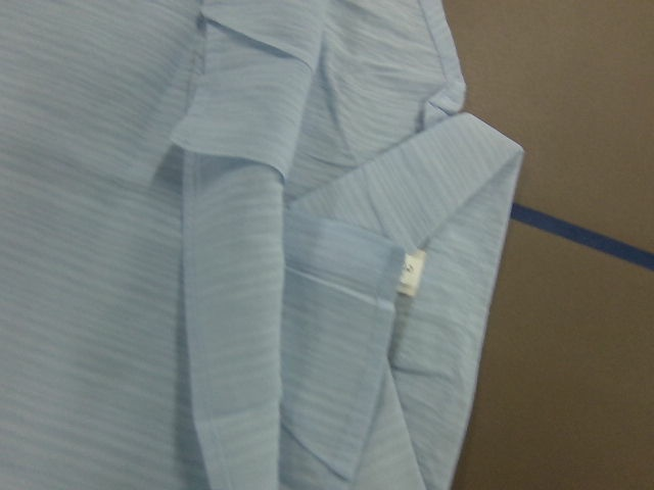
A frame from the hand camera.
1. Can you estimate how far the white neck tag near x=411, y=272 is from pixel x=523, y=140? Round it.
11 cm
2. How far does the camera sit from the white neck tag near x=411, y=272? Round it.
25 cm
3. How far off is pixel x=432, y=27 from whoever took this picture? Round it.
29 cm
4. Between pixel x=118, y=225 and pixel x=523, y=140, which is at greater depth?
Pixel x=523, y=140
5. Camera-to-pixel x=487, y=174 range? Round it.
26 cm
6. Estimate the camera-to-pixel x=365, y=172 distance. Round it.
25 cm
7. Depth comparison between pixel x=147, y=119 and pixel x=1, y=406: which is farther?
Pixel x=147, y=119
